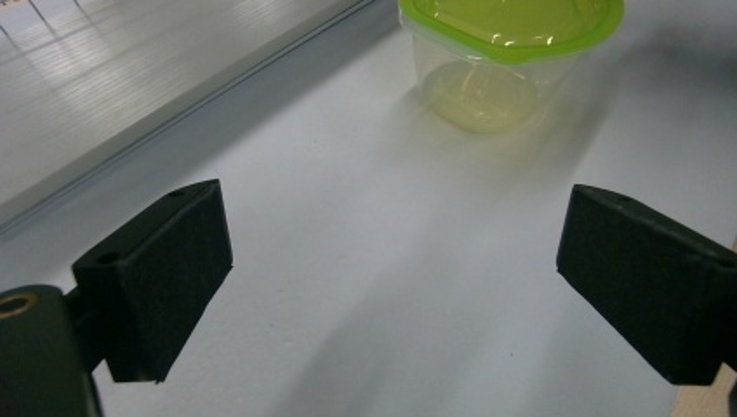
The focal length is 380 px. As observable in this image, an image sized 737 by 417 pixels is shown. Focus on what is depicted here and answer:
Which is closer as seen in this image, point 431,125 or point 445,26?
point 445,26

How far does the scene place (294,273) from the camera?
166 millimetres

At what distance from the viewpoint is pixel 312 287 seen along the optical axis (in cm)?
16.3

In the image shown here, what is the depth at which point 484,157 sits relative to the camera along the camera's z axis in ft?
0.677

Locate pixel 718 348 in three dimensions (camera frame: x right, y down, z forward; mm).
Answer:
(58, 23, 62)

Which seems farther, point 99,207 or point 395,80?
point 395,80

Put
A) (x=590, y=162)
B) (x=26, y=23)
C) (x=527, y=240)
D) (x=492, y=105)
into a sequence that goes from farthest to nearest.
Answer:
1. (x=26, y=23)
2. (x=492, y=105)
3. (x=590, y=162)
4. (x=527, y=240)

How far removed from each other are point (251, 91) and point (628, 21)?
0.282 m

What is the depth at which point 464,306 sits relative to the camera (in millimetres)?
157

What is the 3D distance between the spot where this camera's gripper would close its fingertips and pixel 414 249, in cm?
6.5

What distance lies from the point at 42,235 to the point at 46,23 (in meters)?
0.190

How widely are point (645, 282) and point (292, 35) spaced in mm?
256

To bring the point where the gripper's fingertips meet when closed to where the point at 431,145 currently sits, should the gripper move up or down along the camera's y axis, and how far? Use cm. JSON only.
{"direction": "up", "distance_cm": 3.8}

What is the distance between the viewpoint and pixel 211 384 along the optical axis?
0.459 ft

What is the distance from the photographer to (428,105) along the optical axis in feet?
0.759

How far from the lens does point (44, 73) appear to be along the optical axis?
235 millimetres

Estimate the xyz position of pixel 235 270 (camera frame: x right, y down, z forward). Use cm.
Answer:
(-5.9, 2.7, 16.8)

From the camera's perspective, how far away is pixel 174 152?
21.2cm

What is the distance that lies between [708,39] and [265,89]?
0.315 metres

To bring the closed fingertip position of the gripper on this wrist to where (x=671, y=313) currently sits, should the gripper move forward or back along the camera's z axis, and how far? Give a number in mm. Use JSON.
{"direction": "back", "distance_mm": 48}

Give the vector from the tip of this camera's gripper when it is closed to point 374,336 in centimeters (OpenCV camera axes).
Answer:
(-0.8, 4.9, 3.8)

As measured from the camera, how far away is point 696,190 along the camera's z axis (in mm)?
191

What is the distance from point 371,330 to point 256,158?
4.48 inches

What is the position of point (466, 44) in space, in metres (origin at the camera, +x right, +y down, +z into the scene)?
(0.042, -0.070, 0.160)

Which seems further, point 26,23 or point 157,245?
point 26,23

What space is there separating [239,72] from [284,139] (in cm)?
6.3

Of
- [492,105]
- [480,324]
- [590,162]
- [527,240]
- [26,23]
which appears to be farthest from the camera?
[26,23]
